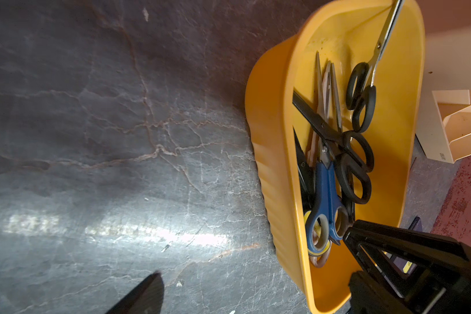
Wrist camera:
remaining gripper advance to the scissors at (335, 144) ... 0.12 m
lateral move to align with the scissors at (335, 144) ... Right: 0.08 m
